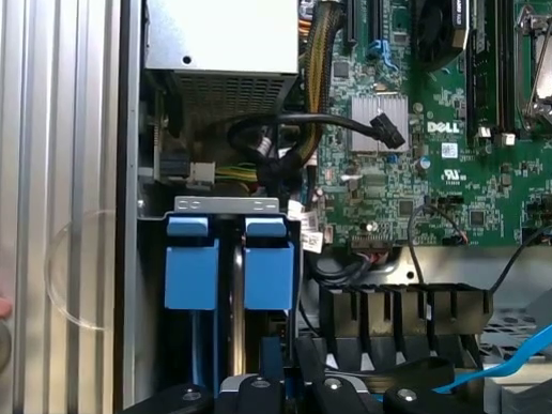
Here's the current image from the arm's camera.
Please compare pixel column 380, row 86 and the disk located at column 266, row 278 and say which is nearer to the camera.
A: pixel column 380, row 86
B: the disk located at column 266, row 278
Answer: B: the disk located at column 266, row 278
Estimate the camera's range to pixel column 333, row 19.
A: 0.939 metres
B: 0.243 metres
C: 0.123 metres
D: 0.477 metres
Answer: B: 0.243 metres
Measured from the camera, is pixel column 257, row 221 farther than pixel column 501, row 88?
A: Yes
B: No
Answer: B: No
